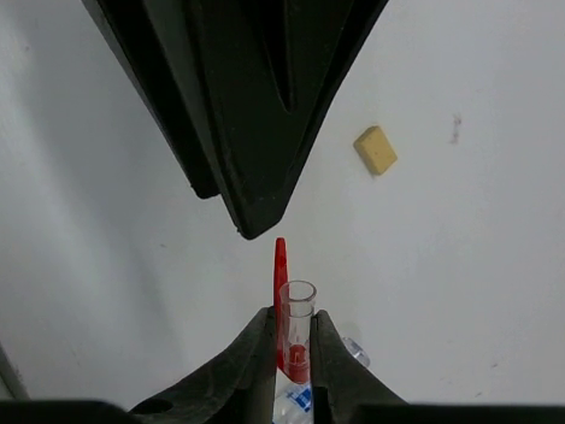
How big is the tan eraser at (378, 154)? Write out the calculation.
Real size ≈ 3.4 cm
Opposite edges: (364, 132), (387, 167)
Apparent size = √((387 − 364)² + (167 − 132)²) = 42 px
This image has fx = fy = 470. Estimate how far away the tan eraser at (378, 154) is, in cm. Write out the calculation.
Depth = focal length × real size ÷ apparent size = 470 × 3.4 ÷ 42 = 38.0 cm
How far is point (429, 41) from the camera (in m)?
0.391
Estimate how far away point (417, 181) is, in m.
0.413
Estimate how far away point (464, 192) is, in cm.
44.4
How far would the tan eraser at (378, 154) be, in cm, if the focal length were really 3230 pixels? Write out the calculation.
Depth = focal length × real size ÷ apparent size = 3230 × 3.4 ÷ 42 = 261.5 cm
